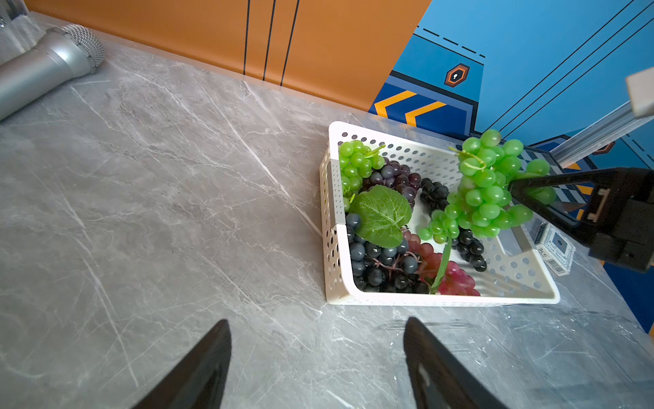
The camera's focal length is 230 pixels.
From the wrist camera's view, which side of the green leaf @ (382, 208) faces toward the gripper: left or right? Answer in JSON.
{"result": "left"}
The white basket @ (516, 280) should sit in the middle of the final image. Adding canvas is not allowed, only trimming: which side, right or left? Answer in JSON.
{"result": "left"}
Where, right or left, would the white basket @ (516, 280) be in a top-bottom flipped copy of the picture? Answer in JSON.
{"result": "right"}
